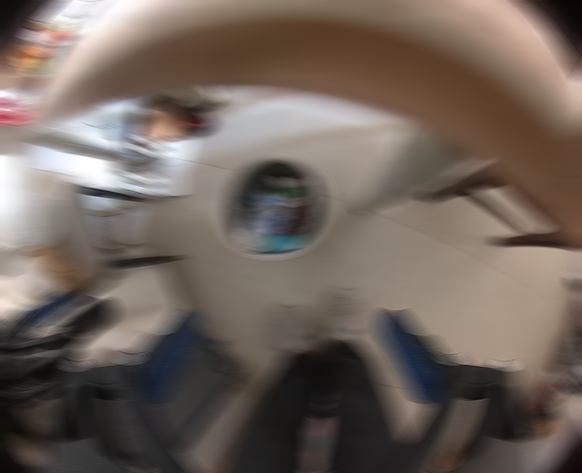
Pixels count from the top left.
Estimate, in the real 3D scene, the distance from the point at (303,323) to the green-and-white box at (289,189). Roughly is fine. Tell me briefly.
Around 0.46 meters.

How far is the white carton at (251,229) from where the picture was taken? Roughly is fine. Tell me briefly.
That's 0.54 meters.

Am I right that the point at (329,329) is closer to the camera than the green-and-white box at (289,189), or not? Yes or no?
no

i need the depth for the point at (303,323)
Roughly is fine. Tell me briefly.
About 0.76 meters from the camera.

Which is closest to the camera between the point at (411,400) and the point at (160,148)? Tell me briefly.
The point at (411,400), by the look of it.

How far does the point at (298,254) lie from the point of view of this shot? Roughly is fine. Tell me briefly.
About 0.79 meters from the camera.

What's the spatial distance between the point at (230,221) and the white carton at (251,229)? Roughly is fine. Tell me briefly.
The distance is about 0.06 meters.

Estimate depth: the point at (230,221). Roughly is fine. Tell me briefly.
0.55 meters.

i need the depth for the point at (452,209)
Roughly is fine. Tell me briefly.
I'd estimate 0.66 meters.

